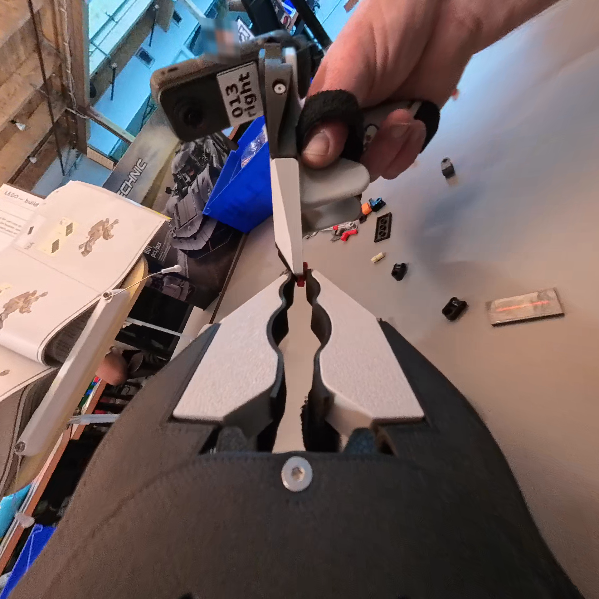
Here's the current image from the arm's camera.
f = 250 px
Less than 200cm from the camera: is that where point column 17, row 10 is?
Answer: no
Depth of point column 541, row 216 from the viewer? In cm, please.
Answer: 16.2cm
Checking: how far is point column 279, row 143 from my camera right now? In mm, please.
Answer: 138mm
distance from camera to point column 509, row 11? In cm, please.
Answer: 14.5cm
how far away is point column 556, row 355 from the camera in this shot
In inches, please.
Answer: 5.1in
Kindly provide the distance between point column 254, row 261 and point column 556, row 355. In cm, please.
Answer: 42.8cm
